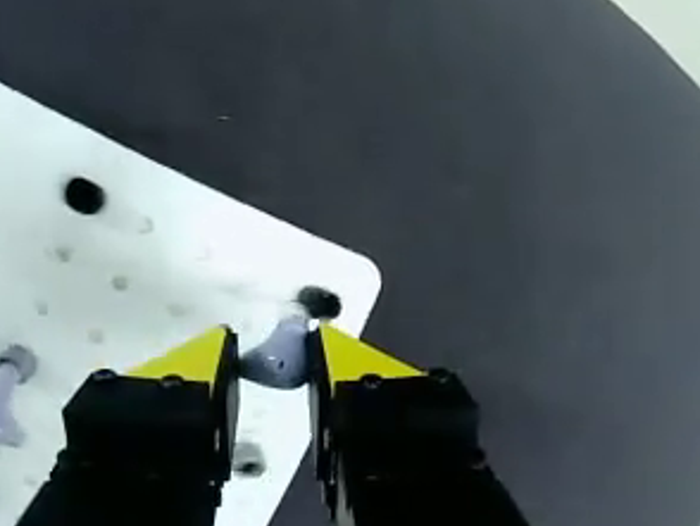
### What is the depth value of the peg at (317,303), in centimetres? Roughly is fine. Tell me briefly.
Seen from the camera, the peg at (317,303) lies at a depth of 16 centimetres.

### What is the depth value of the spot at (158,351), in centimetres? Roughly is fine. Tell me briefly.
Seen from the camera, the spot at (158,351) lies at a depth of 15 centimetres.

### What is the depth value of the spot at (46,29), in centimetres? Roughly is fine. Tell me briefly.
Seen from the camera, the spot at (46,29) lies at a depth of 13 centimetres.

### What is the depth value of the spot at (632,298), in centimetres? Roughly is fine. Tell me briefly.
Seen from the camera, the spot at (632,298) lies at a depth of 23 centimetres.

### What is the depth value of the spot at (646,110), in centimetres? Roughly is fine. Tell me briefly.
Seen from the camera, the spot at (646,110) lies at a depth of 23 centimetres.

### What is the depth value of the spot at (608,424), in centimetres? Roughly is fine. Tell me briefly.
Seen from the camera, the spot at (608,424) lies at a depth of 23 centimetres.

